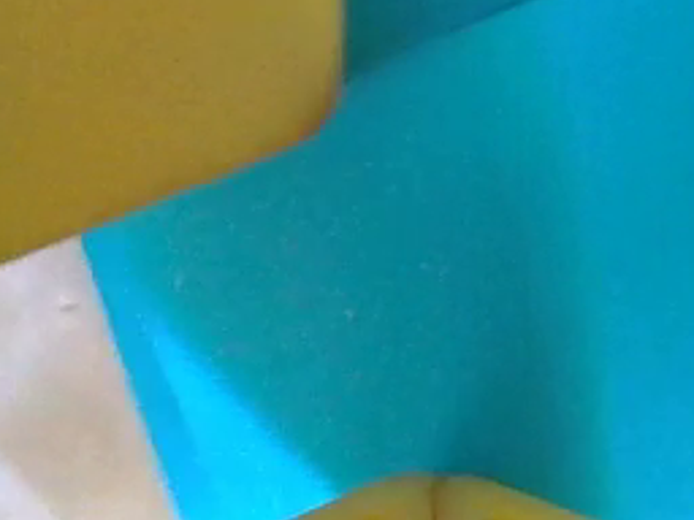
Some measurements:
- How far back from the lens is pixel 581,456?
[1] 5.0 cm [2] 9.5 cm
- 2
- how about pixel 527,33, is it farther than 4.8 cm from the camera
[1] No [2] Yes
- 2
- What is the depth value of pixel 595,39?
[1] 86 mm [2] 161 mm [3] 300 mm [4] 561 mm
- 1
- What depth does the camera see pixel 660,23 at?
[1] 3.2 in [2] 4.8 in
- 1
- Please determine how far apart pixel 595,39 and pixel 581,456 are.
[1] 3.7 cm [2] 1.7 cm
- 1
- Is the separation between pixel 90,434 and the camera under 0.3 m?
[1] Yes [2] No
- 1
